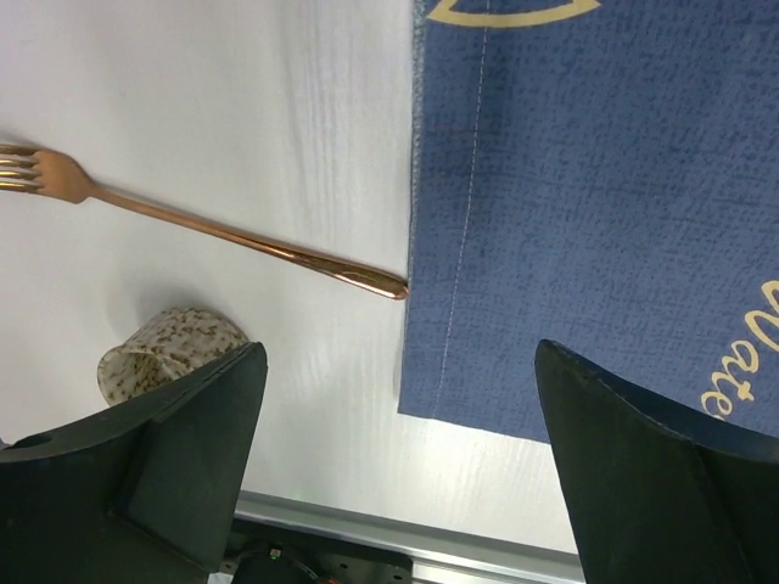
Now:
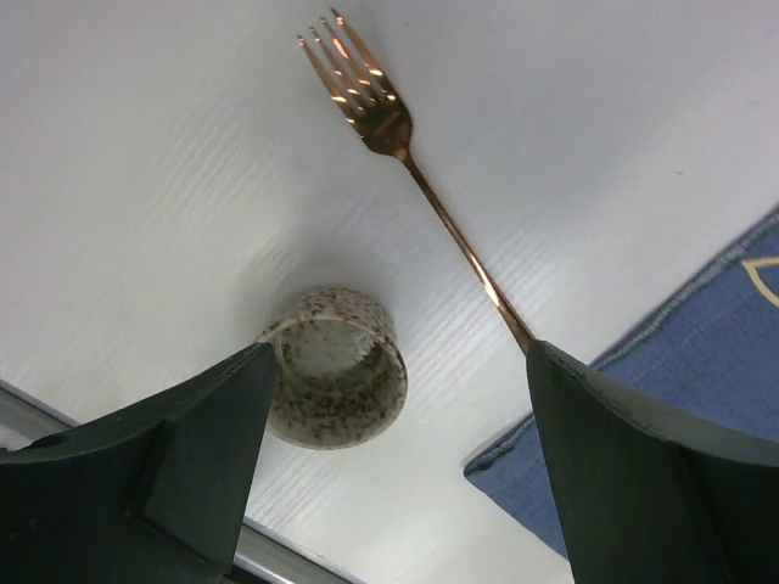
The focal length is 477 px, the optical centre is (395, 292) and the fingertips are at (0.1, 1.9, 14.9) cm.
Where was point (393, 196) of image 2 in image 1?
[131, 227]
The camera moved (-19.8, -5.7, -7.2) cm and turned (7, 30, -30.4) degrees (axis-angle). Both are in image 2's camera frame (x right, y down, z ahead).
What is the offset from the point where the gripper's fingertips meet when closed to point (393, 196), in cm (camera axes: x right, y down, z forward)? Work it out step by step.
Same point in image 1: (131, 227)
Lens distortion: small
Corrected for the turn = (131, 227) rotated by (-7, -30, 30.4) degrees = (-230, -18)
Shift in x = -230 - 393 = -623 px
Pixels from centre = -230 - 395 = -625 px
Depth = (focal length * move right - pixels from centre * move ahead) / shift = (477 * (-19.8) - (-625) * (-7.2)) / (-623) = (-9444.6 - 4500) / (-623) = -13944.6 / (-623) = 22.4 cm
Right of the camera = (x - centre x) * depth / focal length = (393 - 395) * 22.4 / 477 = -0.1 cm
Down from the camera = (y - centre y) * depth / focal length = (196 - 292) * 22.4 / 477 = -4.5 cm
Offset = (right, down, depth) - fingertips = (-0.1, -4.5, 22.4) - (0.1, 1.9, 14.9) = (-0.2, -6.4, 7.5) cm
Would the fingertips close on that exact spot? no
